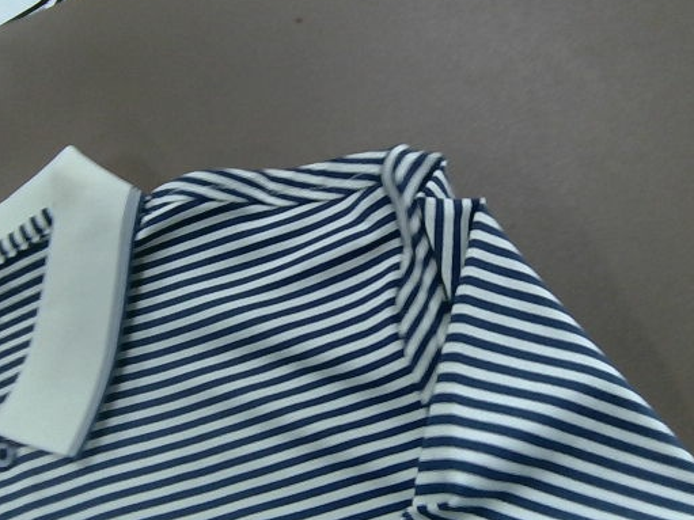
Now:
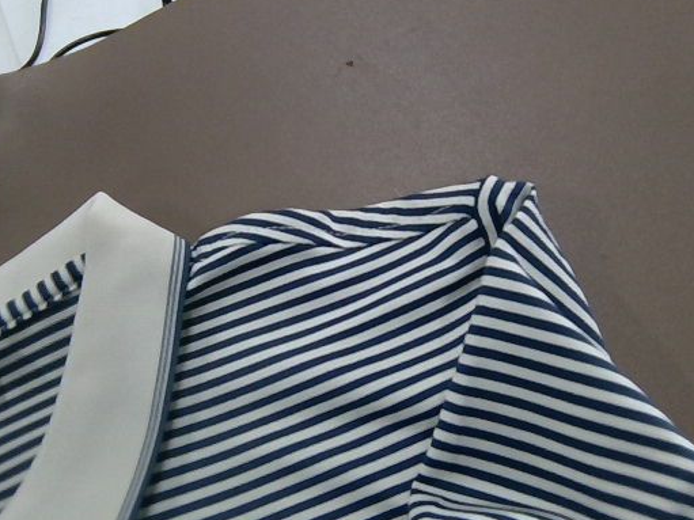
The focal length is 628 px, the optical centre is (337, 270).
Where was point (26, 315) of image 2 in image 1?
[11, 253]
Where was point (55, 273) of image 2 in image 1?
[33, 218]
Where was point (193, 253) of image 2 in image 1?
[146, 205]
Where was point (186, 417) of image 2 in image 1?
[136, 349]
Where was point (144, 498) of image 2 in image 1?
[101, 413]
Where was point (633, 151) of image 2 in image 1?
[553, 120]
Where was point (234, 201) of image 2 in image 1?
[190, 154]
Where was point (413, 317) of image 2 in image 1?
[331, 274]
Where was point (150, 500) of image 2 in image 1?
[105, 414]
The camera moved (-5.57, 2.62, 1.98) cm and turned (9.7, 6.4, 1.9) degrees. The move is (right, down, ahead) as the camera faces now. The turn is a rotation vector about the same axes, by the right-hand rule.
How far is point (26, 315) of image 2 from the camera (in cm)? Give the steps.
In image 1: (11, 253)
Lens distortion: small
Corrected for the turn = (11, 253) rotated by (-9.7, -6.4, -1.9) degrees = (-87, 376)
Shift in x = -87 - 26 = -113 px
Pixels from centre = -87 - 337 = -424 px
Depth = (focal length * move right - pixels from centre * move ahead) / shift = (628 * (-5.57) - (-424) * 1.98) / (-113) = (-3497.96 - (-839.52)) / (-113) = -2658.44 / (-113) = 23.5 cm
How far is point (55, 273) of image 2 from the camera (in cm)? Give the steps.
In image 1: (33, 218)
Lens distortion: small
Corrected for the turn = (33, 218) rotated by (-9.7, -6.4, -1.9) degrees = (-60, 337)
Shift in x = -60 - 55 = -115 px
Pixels from centre = -60 - 337 = -397 px
Depth = (focal length * move right - pixels from centre * move ahead) / shift = (628 * (-5.57) - (-397) * 1.98) / (-115) = (-3497.96 - (-786.06)) / (-115) = -2711.9 / (-115) = 23.6 cm
